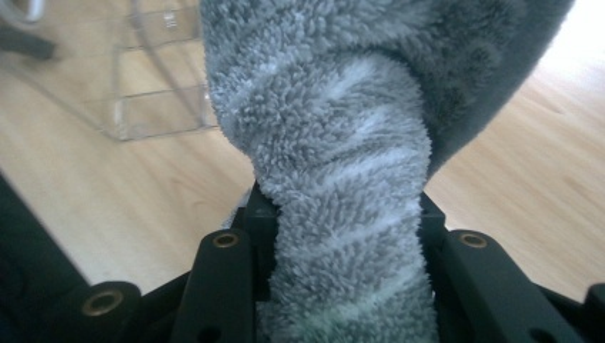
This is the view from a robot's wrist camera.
- Estimate depth: the cloth at column 343, row 177. A rough figure will do. Don't use digits.
- seven centimetres
- At what distance from the camera does pixel column 291, row 132 appear? A rough figure will do. Don't use digits.
- seven centimetres
- camera to pixel column 151, row 253 longer than camera to pixel column 326, row 307? Reply YES or NO.
- YES
- depth of pixel column 306, row 82
A rough figure will do. Don't use digits.
- seven centimetres
- Depth of pixel column 173, row 56 from the viewer? A rough figure will do. Don't use digits.
- thirty centimetres
- What distance separates pixel column 435, row 262 from the camera? A rough figure will do. Don't use digits.
- seven centimetres
